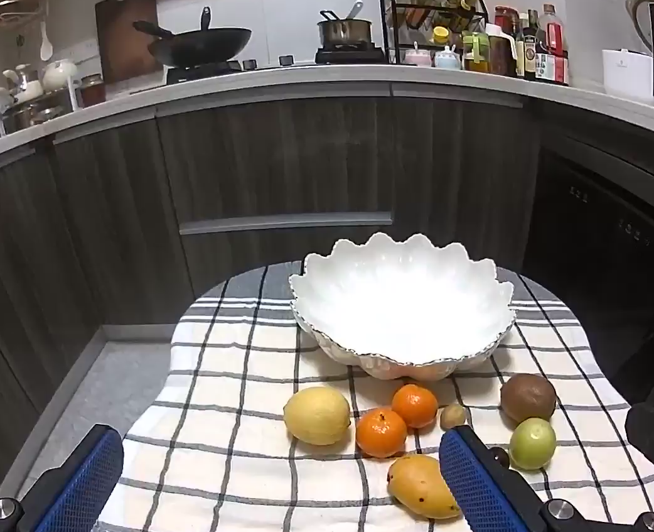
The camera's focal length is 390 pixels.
- Need to know if the surface at [586, 167] is further from the camera than the surface at [399, 460]. True or false?
- true
- I'd like the distance from the camera to the surface at [94, 260]. Report lengths in inches.
- approximately 41.7 in
- Distance from camera to the surface at [519, 267] minus distance to the surface at [600, 199]: what is it? Report lengths in inches.
- approximately 16.3 in
- Quick one: depth of the surface at [564, 434]? Report lengths in inches.
- approximately 12.7 in
- Check whether the distance from the camera to the surface at [37, 522] exceeds 1 in. True or false?
- true
- Straight-line distance, the surface at [586, 167] to the surface at [519, 267]? Report lengths in inches.
- approximately 17.2 in
